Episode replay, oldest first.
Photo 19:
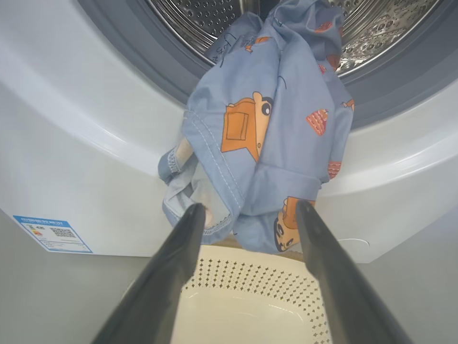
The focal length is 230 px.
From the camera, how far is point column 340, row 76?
9.5in
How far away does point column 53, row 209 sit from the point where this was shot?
11.6in
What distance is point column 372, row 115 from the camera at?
7.8in
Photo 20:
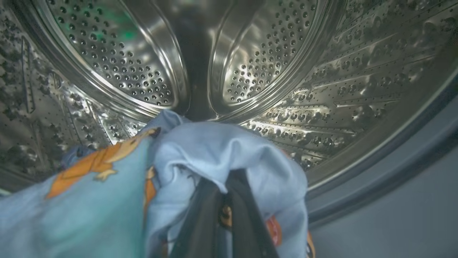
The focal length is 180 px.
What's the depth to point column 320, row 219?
5.2in
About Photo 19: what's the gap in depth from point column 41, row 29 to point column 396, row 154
3.0in
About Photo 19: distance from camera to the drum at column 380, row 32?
8.7in
